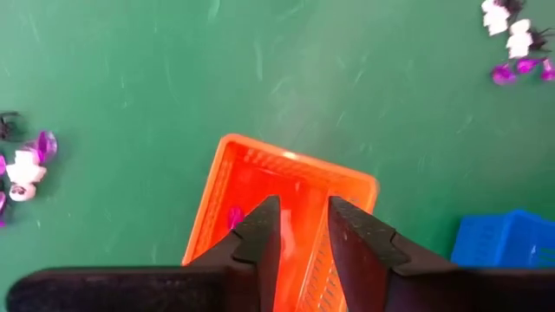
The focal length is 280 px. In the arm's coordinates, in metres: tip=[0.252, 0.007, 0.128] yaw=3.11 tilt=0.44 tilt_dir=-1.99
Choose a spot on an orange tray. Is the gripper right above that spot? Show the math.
Orange tray: pixel (257, 170)
Where the gripper would land: (266, 189)
Gap right in the picture ≈ -0.009 m
Gap up in the picture ≈ 0.017 m
Picture right, in the arm's axes = (cos(yaw), sin(yaw)) = (cos(3.11), sin(3.11)) = (-1.000, 0.032)
Picture up, in the arm's axes = (-sin(yaw), cos(yaw)) = (-0.032, -1.000)
Move = gap right × picture right + gap up × picture up = -0.009 × (-1.000, 0.032) + 0.017 × (-0.032, -1.000) = (0.008, -0.017) m
Target = tip + move = (0.252, 0.007) + (0.008, -0.017) = (0.260, -0.010) m
Distance to move = √(0.008² + (-0.017)²) = 0.019 m
Lined up (within 0.02 m)? 0.019 < 0.02, so yes
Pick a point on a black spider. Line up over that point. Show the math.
Black spider: pixel (538, 35)
Where the gripper would land: (266, 189)
Gap right in the picture ≈ 0.281 m
Gap up in the picture ≈ 0.155 m
Picture right, in the arm's axes = (cos(yaw), sin(yaw)) = (cos(3.11), sin(3.11)) = (-1.000, 0.032)
Picture up, in the arm's axes = (-sin(yaw), cos(yaw)) = (-0.032, -1.000)
Move = gap right × picture right + gap up × picture up = 0.281 × (-1.000, 0.032) + 0.155 × (-0.032, -1.000) = (-0.286, -0.146) m
Target = tip + move = (0.252, 0.007) + (-0.286, -0.146) = (-0.034, -0.139) m
Distance to move = √((-0.286)² + (-0.146)²) = 0.321 m
Lined up already (within 0.02 m)? 0.321 ≥ 0.02, so no
